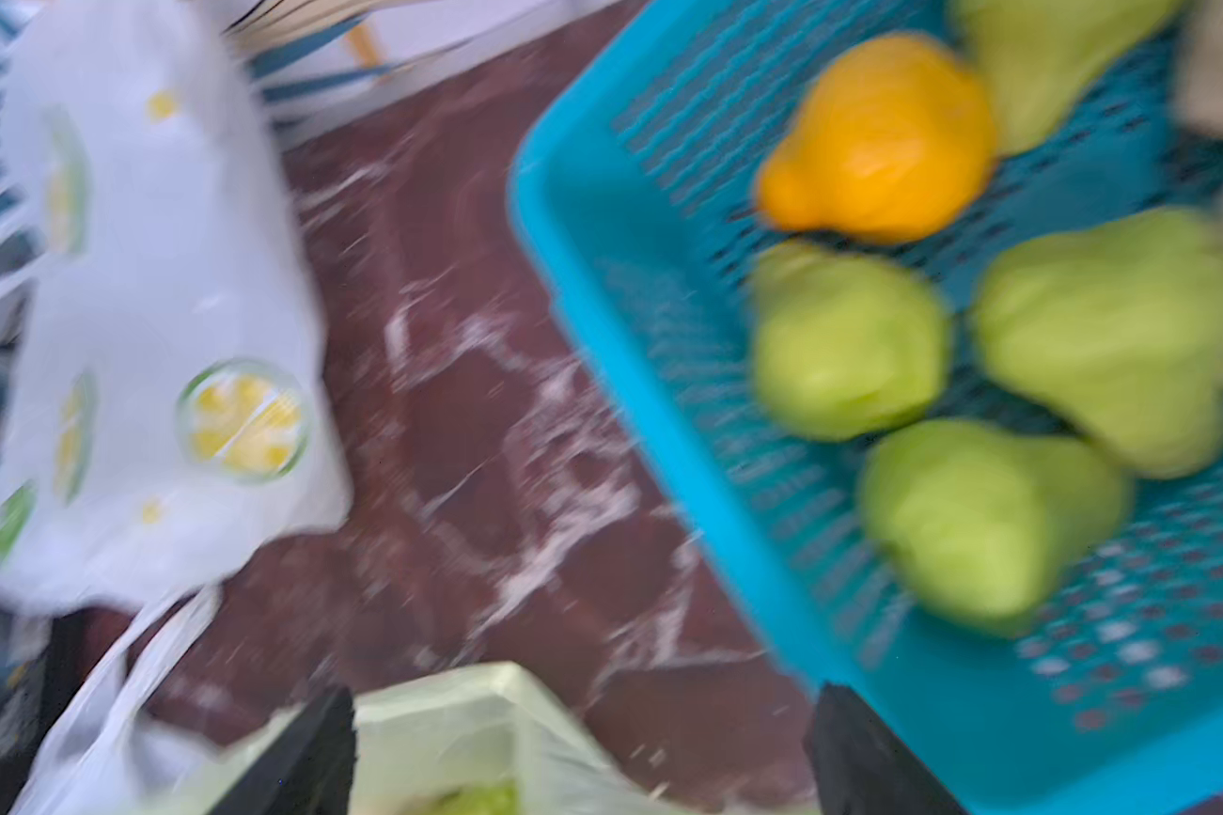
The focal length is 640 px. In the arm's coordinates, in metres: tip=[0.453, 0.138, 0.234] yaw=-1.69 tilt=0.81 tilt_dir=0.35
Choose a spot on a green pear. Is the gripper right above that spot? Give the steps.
Green pear: pixel (1105, 308)
Spot straight below the gripper: (739, 620)
Error right in the image ~ 0.111 m
Error up in the image ~ 0.089 m
Image right, in the arm's axes = (cos(yaw), sin(yaw)) = (cos(-1.69), sin(-1.69)) = (-0.119, -0.993)
Image up, in the arm's axes = (-sin(yaw), cos(yaw)) = (0.993, -0.119)
Move = error right * image right + error up * image up = 0.111 * (-0.119, -0.993) + 0.089 * (0.993, -0.119) = (0.075, -0.121) m
Goal = tip + move = (0.453, 0.138) + (0.075, -0.121) = (0.528, 0.017) m
Length of the move = sqrt(0.075**2 + (-0.121)**2) = 0.142 m
Lined up (within 0.02 m)? 0.142 >= 0.02, so no
